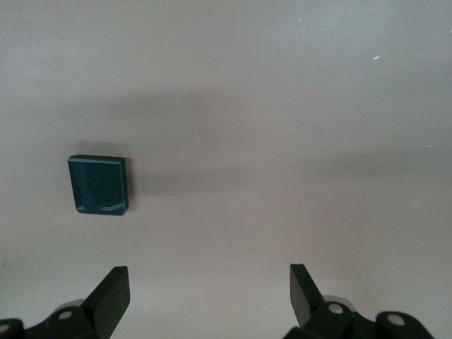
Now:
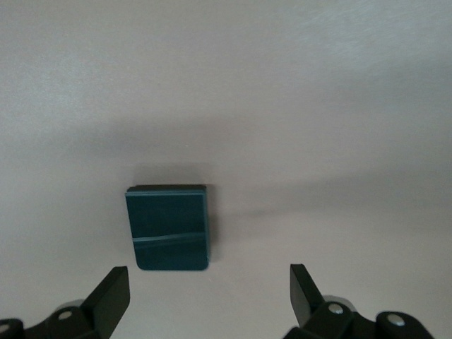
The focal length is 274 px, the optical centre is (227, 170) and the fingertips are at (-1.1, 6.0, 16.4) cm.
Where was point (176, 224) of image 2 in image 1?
[103, 184]
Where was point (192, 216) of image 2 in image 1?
[114, 179]
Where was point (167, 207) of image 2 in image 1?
[97, 171]
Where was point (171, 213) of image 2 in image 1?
[100, 176]
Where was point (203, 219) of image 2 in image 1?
[120, 181]
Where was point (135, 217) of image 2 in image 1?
[75, 176]
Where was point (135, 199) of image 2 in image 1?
[75, 164]
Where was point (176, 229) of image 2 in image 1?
[104, 188]
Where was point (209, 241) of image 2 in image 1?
[126, 197]
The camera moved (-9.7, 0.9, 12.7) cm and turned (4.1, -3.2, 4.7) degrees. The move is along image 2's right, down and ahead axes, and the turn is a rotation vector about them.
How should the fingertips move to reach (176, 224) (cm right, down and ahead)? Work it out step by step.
In image 1: (103, 184)
Lens distortion: small
With the camera's turn undone = (103, 184) rotated by (-4.1, 3.2, -4.7) degrees = (122, 213)
Shift in x = 122 - 176 = -54 px
Pixels from centre = 122 - 227 = -105 px
Depth = (focal length * move right - pixels from centre * move ahead) / shift = (274 * (-9.7) - (-105) * 12.7) / (-54) = (-2657.8 - (-1333.5)) / (-54) = -1324.3 / (-54) = 24.5 cm
Right of the camera = (x - centre x) * depth / focal length = (176 - 227) * 24.5 / 274 = -4.6 cm
Down from the camera = (y - centre y) * depth / focal length = (224 - 170) * 24.5 / 274 = 4.8 cm
From the fingertips = (right, down, depth) - fingertips = (-4.6, 4.8, 24.5) - (-1.1, 6.0, 16.4) = (-3.5, -1.2, 8.1) cm
Is that point where the fingertips would close? no
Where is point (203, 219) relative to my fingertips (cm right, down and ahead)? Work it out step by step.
In image 1: (120, 181)
Lens distortion: small
With the camera's turn undone = (120, 181) rotated by (-4.1, 3.2, -4.7) degrees = (139, 208)
Shift in x = 139 - 203 = -64 px
Pixels from centre = 139 - 227 = -88 px
Depth = (focal length * move right - pixels from centre * move ahead) / shift = (274 * (-9.7) - (-88) * 12.7) / (-64) = (-2657.8 - (-1117.6)) / (-64) = -1540.2 / (-64) = 24.1 cm
Right of the camera = (x - centre x) * depth / focal length = (203 - 227) * 24.1 / 274 = -2.1 cm
Down from the camera = (y - centre y) * depth / focal length = (219 - 170) * 24.1 / 274 = 4.3 cm
From the fingertips = (right, down, depth) - fingertips = (-2.1, 4.3, 24.1) - (-1.1, 6.0, 16.4) = (-1.0, -1.7, 7.7) cm
Is that point where the fingertips would close? no
